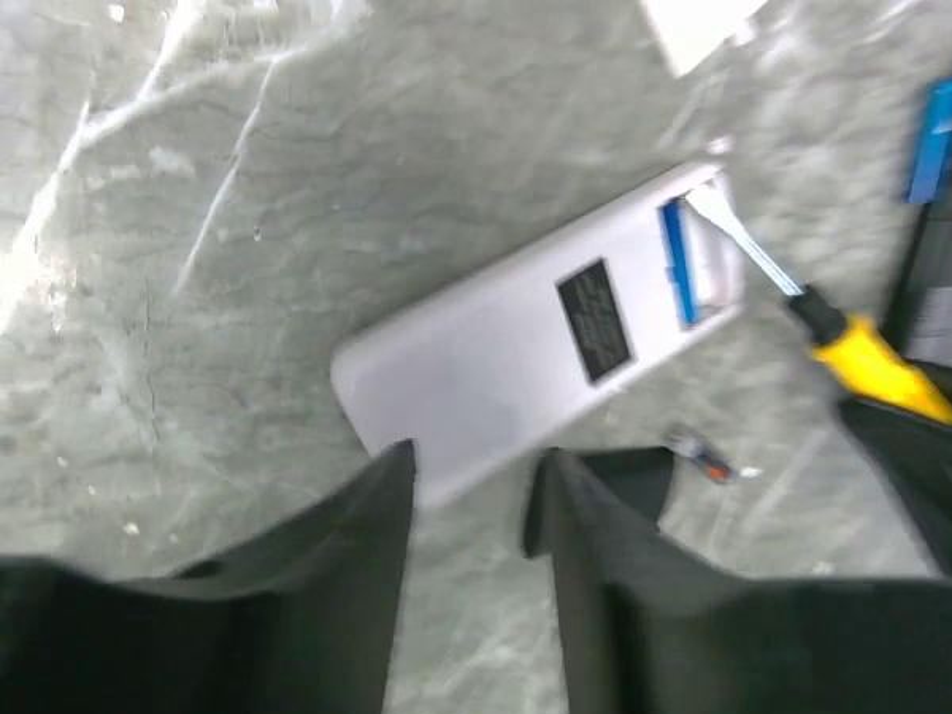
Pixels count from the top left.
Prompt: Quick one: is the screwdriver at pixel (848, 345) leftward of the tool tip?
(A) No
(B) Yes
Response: (A)

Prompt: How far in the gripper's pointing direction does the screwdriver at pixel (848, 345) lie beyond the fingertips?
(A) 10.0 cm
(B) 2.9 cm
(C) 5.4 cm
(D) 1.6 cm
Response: (C)

